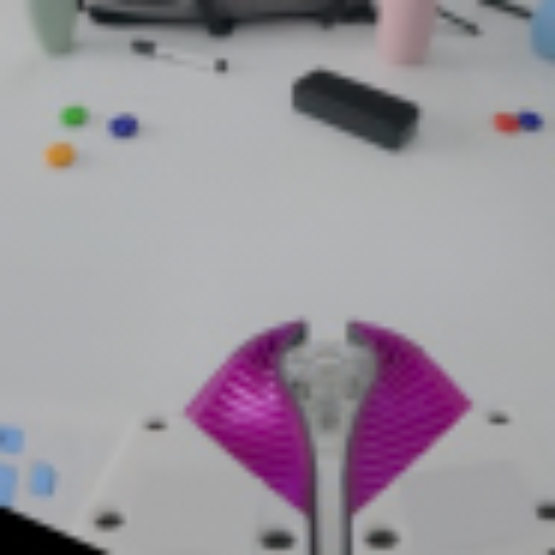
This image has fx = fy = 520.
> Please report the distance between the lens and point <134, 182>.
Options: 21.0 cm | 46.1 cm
46.1 cm
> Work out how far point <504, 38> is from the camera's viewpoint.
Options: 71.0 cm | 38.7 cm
71.0 cm
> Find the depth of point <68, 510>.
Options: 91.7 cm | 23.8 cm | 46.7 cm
23.8 cm
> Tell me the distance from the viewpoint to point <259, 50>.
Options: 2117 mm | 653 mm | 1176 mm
653 mm
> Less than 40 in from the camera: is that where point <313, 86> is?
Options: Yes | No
Yes
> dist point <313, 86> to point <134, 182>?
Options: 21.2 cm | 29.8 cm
21.2 cm
